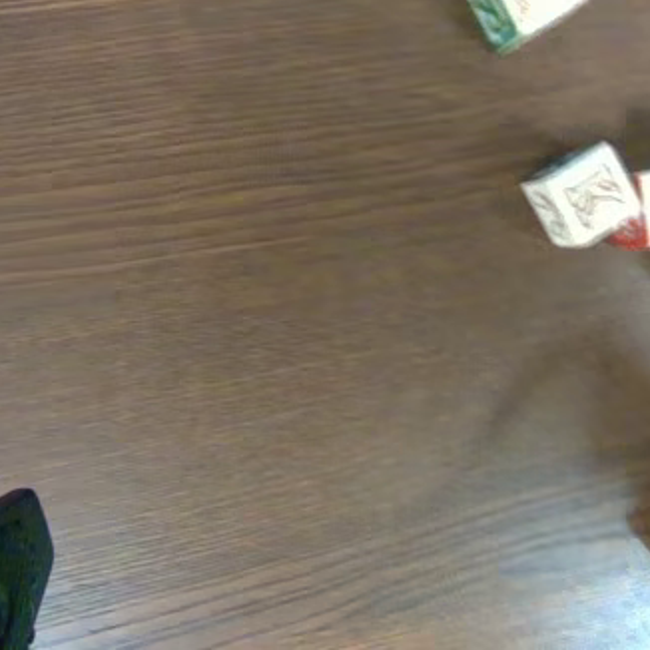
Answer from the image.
The real width of the large pale block at pixel column 581, row 194 is roughly 0.04 metres.
The large pale block at pixel column 581, row 194 has a depth from the camera of 0.25 metres.
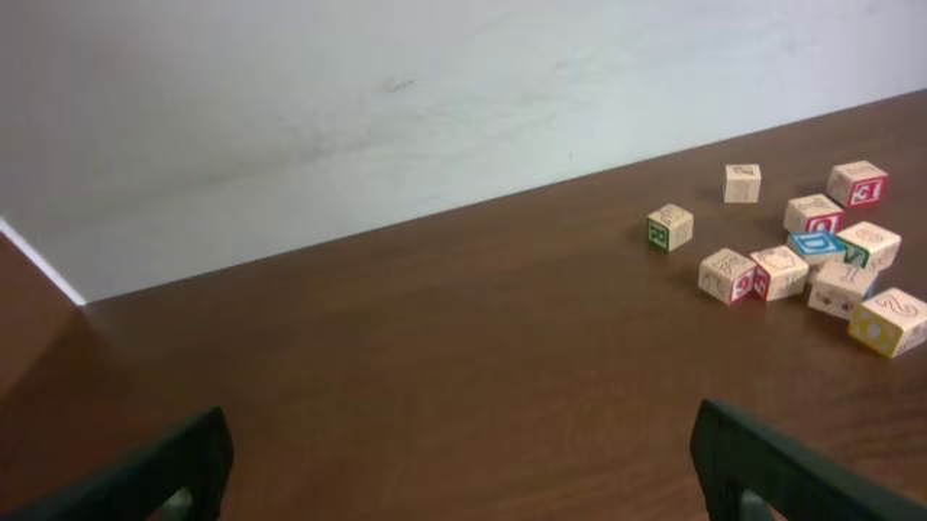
The large pale block at pixel column 671, row 222 has a depth from the camera of 0.44 metres.
